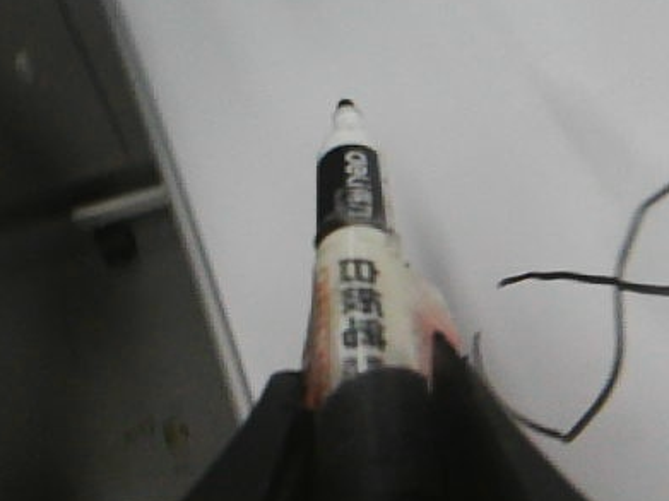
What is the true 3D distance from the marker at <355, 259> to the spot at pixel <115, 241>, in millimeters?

1148 mm.

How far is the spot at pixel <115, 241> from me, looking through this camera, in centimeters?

124.8 cm.

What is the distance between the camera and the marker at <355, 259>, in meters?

0.146 m.

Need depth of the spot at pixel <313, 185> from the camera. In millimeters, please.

375 mm.

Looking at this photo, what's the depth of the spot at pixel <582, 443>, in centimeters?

25.9 cm.

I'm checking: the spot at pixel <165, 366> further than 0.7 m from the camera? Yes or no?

Yes.

